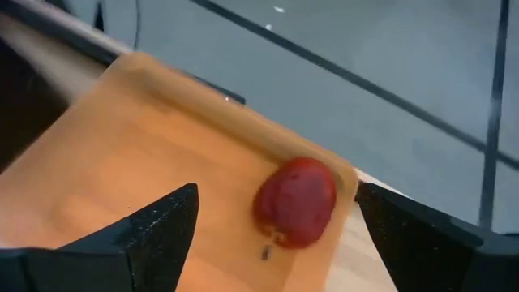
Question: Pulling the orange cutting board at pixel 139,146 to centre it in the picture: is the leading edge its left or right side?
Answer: right

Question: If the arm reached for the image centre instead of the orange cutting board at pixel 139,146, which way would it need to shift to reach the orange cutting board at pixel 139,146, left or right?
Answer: left

